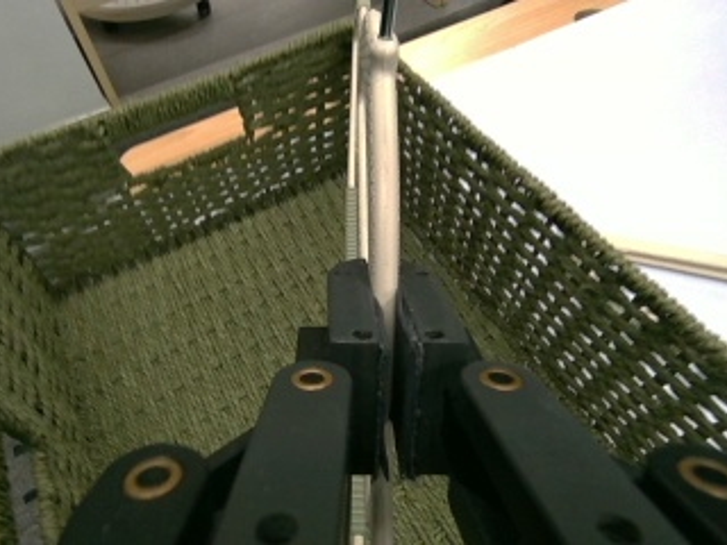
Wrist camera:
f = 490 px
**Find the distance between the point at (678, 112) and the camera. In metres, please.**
0.455

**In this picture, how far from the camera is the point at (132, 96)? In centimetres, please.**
145.2

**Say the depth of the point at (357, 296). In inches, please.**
3.6

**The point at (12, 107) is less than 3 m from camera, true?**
Yes.

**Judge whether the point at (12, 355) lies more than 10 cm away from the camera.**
Yes.

